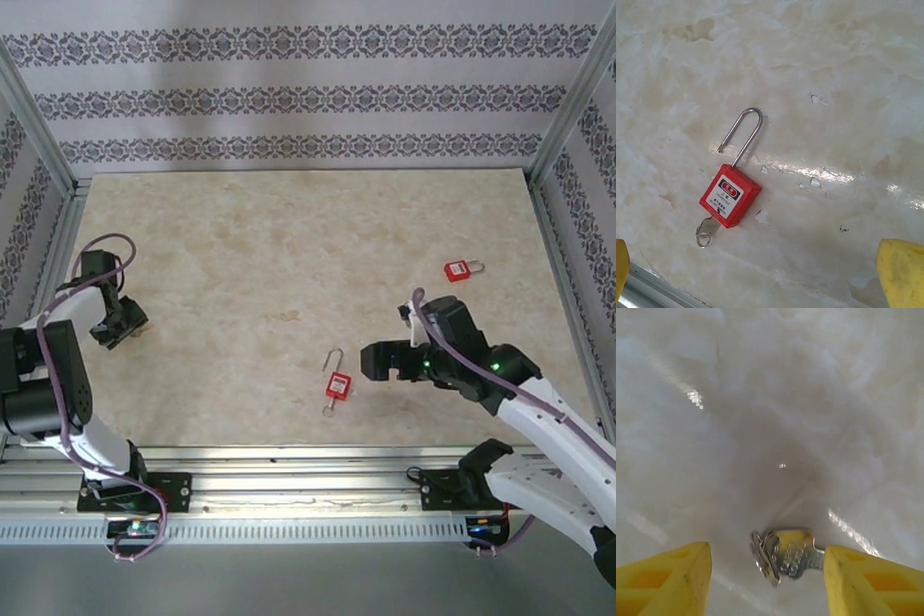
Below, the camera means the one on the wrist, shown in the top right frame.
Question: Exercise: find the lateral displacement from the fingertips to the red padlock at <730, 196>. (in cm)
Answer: Left 1.8 cm

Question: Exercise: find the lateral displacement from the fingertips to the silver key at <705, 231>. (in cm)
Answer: Left 4.5 cm

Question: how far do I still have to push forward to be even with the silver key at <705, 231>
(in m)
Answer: 0.123 m

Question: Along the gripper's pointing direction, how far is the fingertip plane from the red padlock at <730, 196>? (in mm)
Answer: 118 mm

